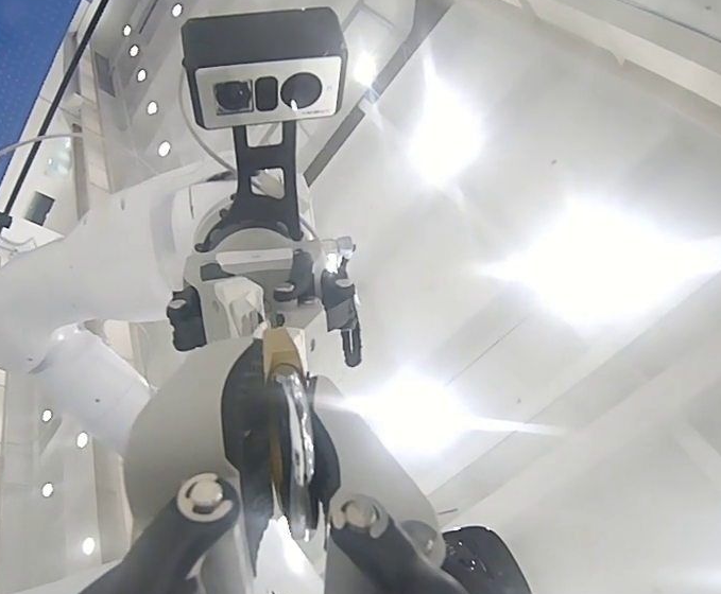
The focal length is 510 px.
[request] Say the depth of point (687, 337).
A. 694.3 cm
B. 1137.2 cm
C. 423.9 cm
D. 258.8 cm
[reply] C
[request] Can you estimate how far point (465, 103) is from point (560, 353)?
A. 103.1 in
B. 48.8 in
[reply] A
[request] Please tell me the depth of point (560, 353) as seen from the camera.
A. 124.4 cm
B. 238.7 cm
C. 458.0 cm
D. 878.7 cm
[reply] C
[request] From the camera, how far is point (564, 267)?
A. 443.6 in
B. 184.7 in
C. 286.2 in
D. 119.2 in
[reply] B
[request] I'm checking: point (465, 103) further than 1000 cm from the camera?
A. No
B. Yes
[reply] A
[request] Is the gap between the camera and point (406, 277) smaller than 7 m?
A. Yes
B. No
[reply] A
